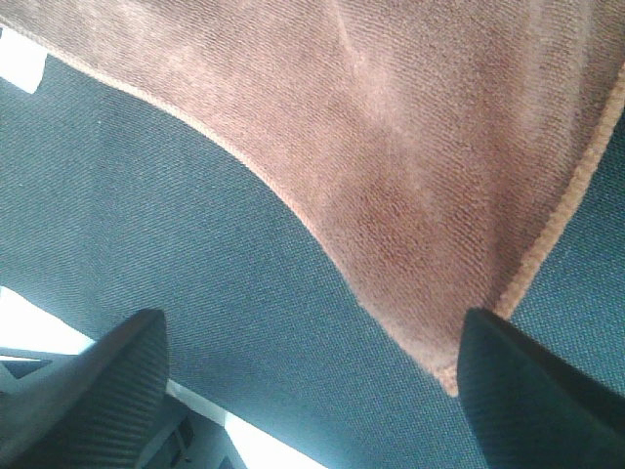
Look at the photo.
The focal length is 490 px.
Camera-to-surface at (312, 191) range? -> 9.3 inches
Tell me the distance from the viewpoint to the surface at (385, 450). -> 11.9 inches
What's the distance to the surface at (211, 348) from the camera position? -> 12.0 inches
need distance the surface at (385, 450) to the surface at (312, 175) -> 7.2 inches
How far off is the surface at (428, 411) from the surface at (211, 348)? -> 5.3 inches
which is deeper the surface at (312, 175) or the surface at (428, 411) -> the surface at (428, 411)
Which object, the surface at (80, 126) or the surface at (93, 299), has more distance to the camera? -> the surface at (93, 299)
